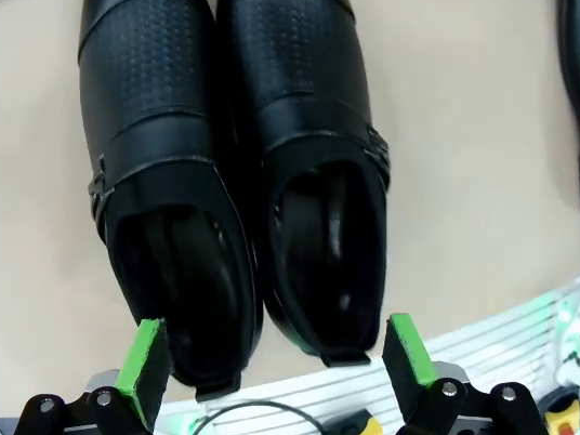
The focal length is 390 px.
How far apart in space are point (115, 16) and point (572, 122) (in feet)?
1.28

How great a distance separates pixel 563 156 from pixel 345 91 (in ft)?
0.88

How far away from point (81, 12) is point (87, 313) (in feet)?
0.68

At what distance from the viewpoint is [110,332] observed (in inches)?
10.40

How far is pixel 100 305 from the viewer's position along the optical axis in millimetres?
257

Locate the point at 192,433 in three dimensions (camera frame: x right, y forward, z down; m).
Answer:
(-0.128, 0.454, 0.286)

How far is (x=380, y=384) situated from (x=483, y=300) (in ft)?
0.82

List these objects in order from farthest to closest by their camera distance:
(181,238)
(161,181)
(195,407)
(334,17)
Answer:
1. (195,407)
2. (334,17)
3. (181,238)
4. (161,181)

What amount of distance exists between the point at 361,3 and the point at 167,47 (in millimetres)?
145

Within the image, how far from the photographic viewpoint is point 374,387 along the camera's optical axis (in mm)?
516

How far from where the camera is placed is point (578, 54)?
26.6 cm

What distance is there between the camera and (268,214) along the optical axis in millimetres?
167

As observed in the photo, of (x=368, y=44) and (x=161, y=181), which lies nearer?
(x=161, y=181)

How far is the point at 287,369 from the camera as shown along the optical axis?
0.30 meters

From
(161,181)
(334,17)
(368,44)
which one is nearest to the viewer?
(161,181)

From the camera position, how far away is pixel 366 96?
8.14 inches

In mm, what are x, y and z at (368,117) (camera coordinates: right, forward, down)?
(42, 204, -54)

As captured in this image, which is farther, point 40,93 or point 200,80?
point 40,93

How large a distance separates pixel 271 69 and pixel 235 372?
5.71 inches

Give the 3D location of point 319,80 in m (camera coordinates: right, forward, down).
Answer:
(0.014, 0.178, -0.065)

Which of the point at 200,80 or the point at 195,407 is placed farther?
the point at 195,407

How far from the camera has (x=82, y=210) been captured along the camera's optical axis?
23.7 centimetres

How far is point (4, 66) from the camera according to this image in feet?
0.65
